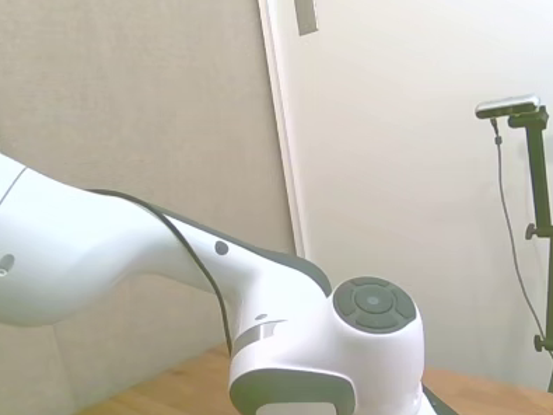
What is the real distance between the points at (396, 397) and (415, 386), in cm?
2.1
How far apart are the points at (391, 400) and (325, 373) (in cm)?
7.1
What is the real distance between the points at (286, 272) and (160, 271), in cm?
11.8
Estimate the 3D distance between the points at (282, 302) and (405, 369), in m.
0.13
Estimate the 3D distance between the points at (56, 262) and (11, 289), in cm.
3.2
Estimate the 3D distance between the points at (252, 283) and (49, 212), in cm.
20.7
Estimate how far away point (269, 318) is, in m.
0.49
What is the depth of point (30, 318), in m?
0.38
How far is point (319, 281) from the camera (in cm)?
55.7
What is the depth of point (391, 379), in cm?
46.6
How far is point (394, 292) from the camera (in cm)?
46.6
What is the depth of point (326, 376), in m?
0.46
